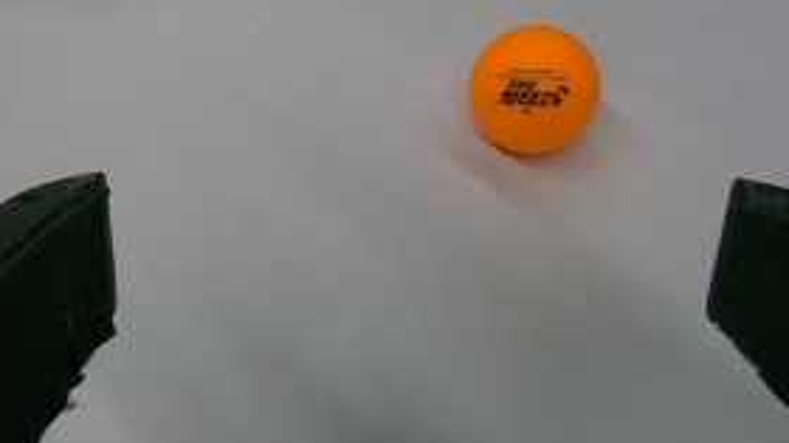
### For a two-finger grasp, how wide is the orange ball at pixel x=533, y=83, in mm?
roughly 37 mm

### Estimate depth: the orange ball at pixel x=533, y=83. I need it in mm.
roughly 177 mm

